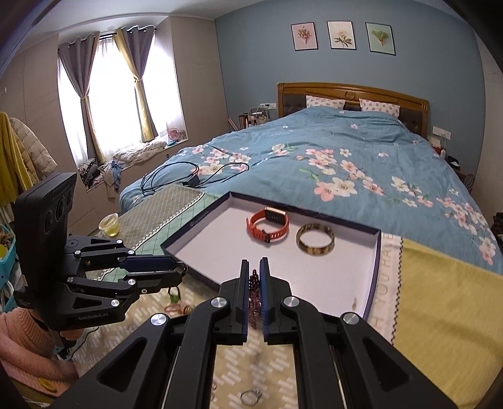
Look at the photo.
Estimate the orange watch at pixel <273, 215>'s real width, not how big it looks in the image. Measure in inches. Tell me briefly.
Edge to edge, the orange watch at pixel <273, 215> spans 2.7 inches.
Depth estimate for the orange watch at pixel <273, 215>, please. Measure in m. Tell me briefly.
From the lens, the orange watch at pixel <273, 215> is about 0.337 metres away.
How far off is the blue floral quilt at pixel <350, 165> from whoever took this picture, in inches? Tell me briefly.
The camera is separated from the blue floral quilt at pixel <350, 165> by 28.0 inches.
